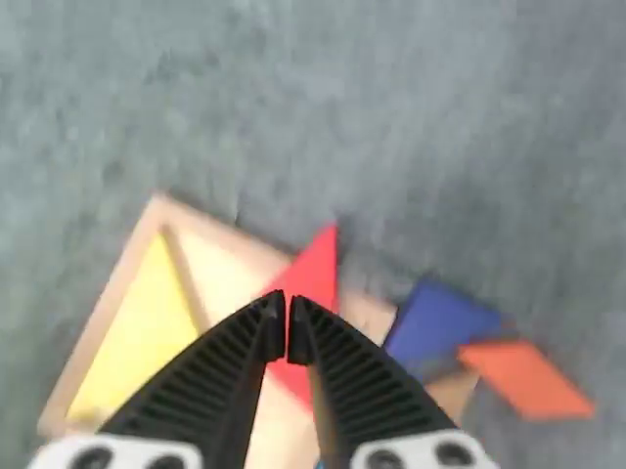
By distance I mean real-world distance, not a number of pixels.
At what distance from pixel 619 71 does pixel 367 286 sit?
0.150m

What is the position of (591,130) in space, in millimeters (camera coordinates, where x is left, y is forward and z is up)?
(-129, 203, 45)

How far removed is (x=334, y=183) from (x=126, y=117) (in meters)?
0.098

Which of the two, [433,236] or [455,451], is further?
[433,236]

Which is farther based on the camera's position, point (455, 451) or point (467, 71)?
point (467, 71)

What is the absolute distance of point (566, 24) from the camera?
0.198 meters

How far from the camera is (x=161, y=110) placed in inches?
7.91

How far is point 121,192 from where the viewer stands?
0.204 meters

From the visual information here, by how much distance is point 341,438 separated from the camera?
7.9 cm

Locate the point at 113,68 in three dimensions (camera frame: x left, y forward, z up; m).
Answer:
(0.087, 0.199, 0.072)

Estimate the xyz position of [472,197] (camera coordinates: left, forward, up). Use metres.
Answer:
(-0.076, 0.206, 0.015)

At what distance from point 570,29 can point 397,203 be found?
4.25 inches

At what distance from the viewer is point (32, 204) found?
0.672ft

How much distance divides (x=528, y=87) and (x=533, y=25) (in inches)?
1.05

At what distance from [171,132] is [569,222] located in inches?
7.41

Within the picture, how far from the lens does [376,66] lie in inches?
7.87

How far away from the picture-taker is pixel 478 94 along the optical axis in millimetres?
201

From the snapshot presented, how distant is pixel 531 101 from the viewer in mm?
202

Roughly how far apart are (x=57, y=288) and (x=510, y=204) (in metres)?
0.214

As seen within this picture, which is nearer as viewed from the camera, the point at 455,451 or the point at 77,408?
the point at 455,451

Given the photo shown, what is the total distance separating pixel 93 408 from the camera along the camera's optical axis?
0.688 ft
